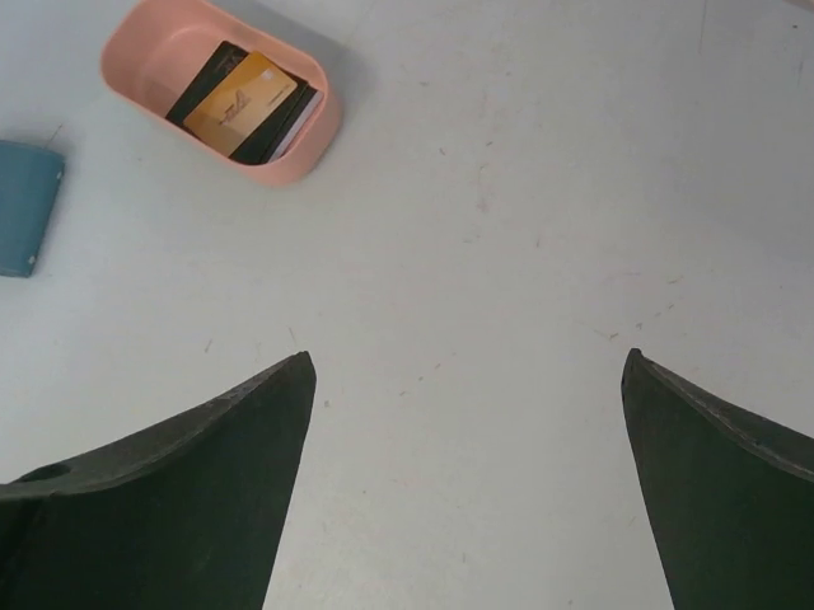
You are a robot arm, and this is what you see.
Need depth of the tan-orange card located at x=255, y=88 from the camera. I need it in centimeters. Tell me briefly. Approximately 44.6 cm.
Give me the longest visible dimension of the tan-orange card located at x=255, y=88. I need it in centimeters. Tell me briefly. 8.4 cm, roughly.
